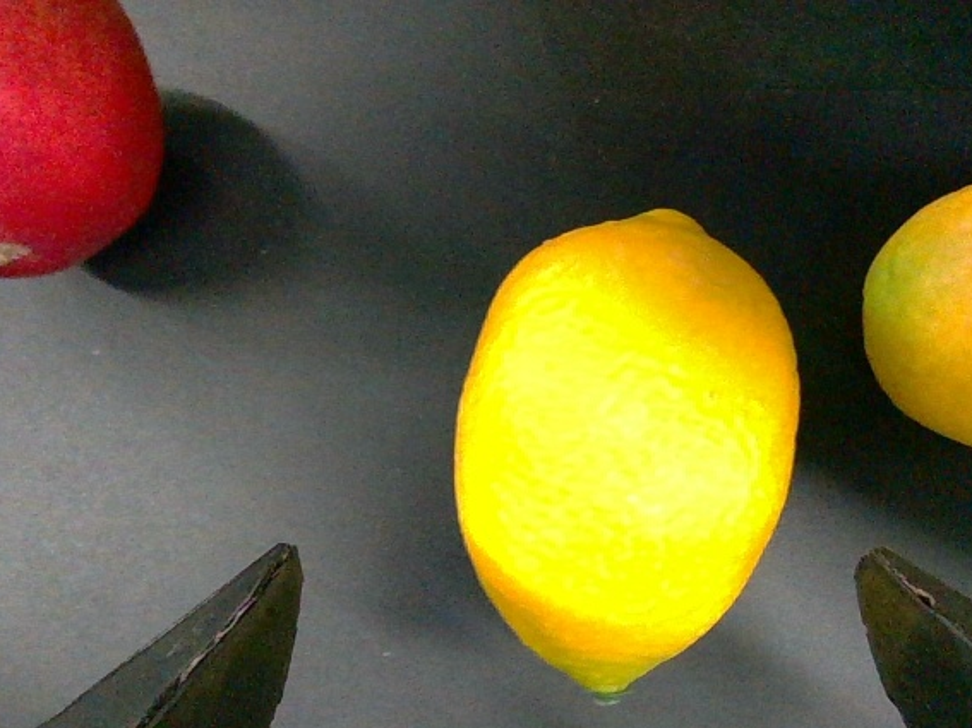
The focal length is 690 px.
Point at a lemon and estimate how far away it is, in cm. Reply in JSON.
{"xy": [630, 446], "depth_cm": 10.2}
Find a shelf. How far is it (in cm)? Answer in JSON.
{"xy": [314, 430], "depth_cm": 17.6}
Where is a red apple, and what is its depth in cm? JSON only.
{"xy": [47, 139], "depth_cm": 13.8}
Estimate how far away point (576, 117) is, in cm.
18.3
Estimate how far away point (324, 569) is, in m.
0.171
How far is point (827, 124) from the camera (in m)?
0.178
